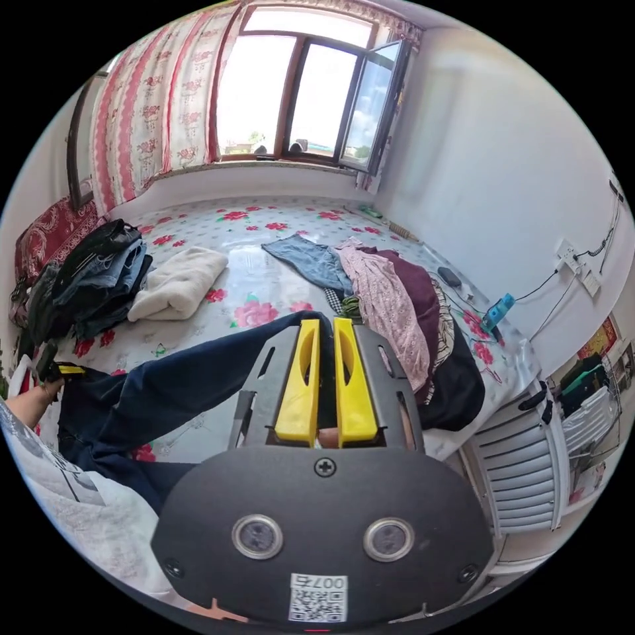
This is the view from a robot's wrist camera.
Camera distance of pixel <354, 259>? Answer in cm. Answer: It's roughly 80.0 centimeters from the lens.
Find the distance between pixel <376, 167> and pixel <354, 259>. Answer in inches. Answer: I get 44.5 inches.
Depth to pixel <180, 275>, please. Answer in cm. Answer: Around 54.2 centimeters.
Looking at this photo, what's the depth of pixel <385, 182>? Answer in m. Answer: Maybe 1.521 meters.
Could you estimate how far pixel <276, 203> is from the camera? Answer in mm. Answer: Looks like 1483 millimeters.
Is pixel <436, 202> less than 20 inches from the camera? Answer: Nope
